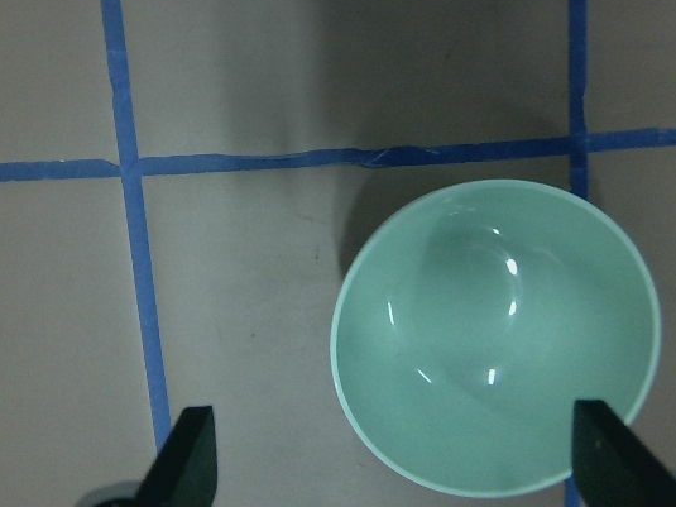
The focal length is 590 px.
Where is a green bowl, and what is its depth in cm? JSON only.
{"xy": [499, 304], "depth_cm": 32.6}
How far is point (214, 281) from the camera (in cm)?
32.3
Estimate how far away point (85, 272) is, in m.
0.32
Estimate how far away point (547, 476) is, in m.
0.28
